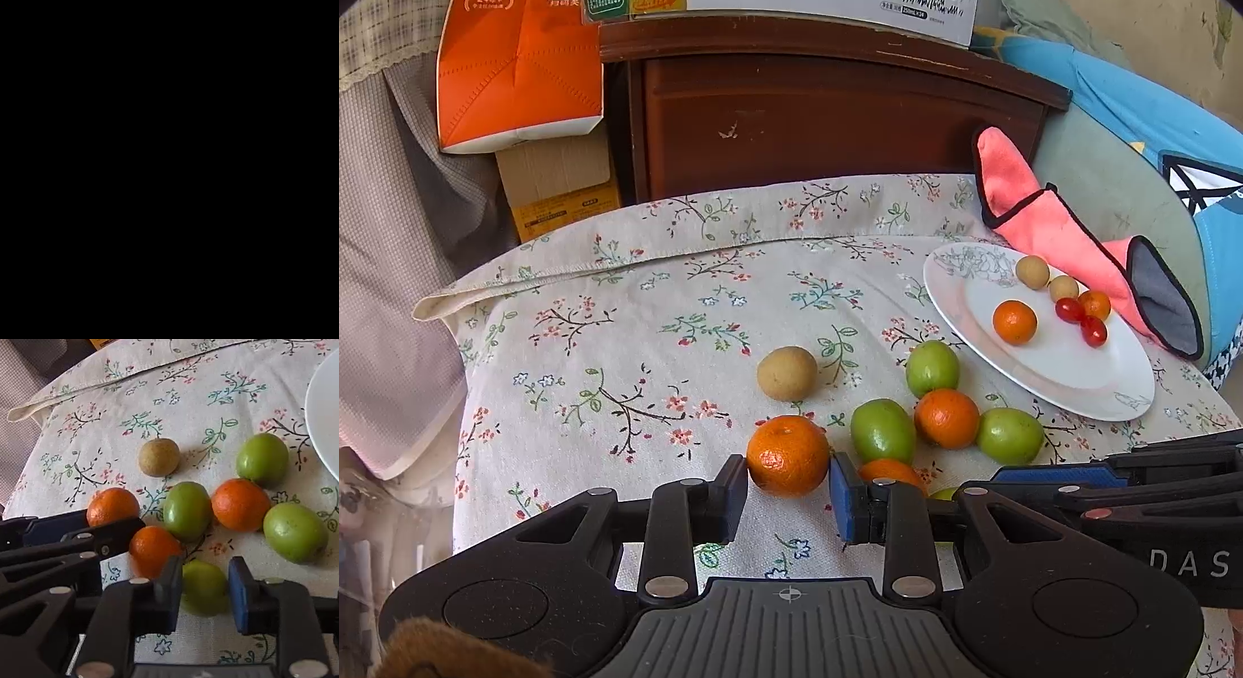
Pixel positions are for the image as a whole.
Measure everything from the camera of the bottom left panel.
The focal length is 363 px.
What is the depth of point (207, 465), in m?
0.243
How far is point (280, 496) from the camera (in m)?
0.206
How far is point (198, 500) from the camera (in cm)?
20.2
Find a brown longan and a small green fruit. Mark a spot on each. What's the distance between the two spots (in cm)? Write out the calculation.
Brown longan: at (159, 457), depth ~ 24.0 cm
Small green fruit: at (204, 587), depth ~ 13.6 cm
Offset across the image ~ 6.4 cm
Depth offset = 24.0 - 13.6 = 10.4 cm
Straight-line distance = sqrt(offset across the image**2 + depth offset**2) = sqrt(6.4**2 + 10.4**2) = 12.2 cm
